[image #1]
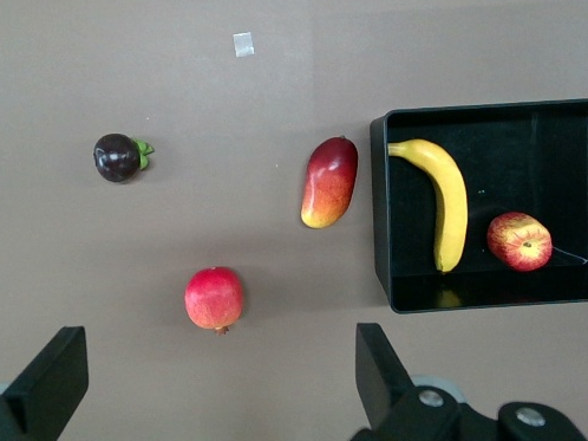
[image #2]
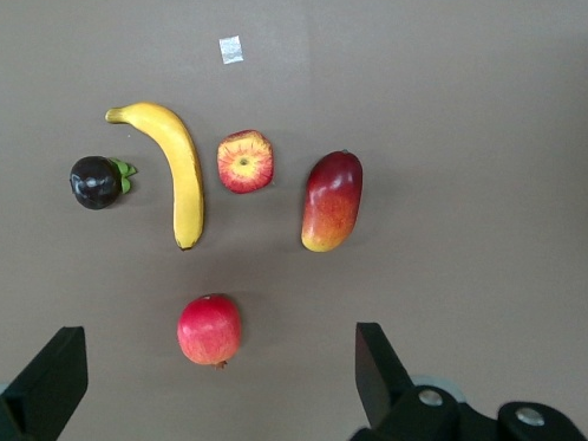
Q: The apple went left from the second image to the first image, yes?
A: no
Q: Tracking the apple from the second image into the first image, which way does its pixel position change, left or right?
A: right
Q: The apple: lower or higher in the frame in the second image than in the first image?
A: higher
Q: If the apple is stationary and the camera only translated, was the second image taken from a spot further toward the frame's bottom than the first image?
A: yes
